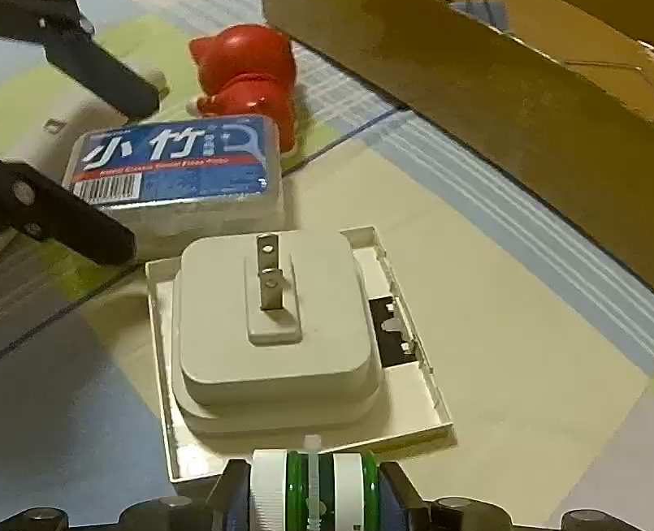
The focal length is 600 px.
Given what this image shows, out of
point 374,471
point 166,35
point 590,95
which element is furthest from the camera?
point 166,35

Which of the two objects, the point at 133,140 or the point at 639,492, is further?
the point at 133,140

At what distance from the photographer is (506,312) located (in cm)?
21.9

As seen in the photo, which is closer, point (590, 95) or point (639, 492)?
point (639, 492)

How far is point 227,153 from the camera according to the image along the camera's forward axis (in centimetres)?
22.3

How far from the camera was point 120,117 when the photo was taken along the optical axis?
0.274 metres

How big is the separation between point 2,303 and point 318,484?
0.509 feet

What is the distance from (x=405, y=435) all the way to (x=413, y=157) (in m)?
0.138

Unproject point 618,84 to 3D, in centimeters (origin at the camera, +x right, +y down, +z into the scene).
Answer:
(17.7, -11.4, 33.2)

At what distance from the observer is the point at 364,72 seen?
30.6 centimetres

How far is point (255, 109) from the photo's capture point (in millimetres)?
249

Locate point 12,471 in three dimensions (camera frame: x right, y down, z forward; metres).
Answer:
(-0.102, 0.064, 0.170)

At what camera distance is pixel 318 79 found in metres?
0.313

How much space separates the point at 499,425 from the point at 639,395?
5.8cm

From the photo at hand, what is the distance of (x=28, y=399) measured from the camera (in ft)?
0.615

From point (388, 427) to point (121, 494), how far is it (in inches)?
3.37

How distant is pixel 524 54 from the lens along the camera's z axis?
22.2 cm
